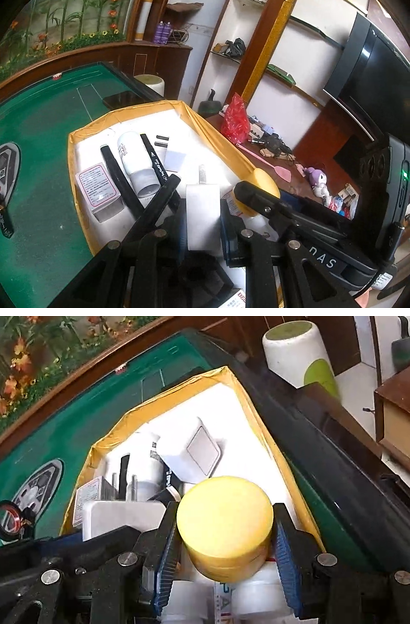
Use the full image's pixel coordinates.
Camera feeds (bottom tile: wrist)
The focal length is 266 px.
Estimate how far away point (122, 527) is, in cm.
12.0
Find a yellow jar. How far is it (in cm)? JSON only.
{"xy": [224, 525], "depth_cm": 10.1}
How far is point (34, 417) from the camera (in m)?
1.226
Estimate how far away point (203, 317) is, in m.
1.279
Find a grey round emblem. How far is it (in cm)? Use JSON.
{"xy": [36, 486], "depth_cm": 39.6}
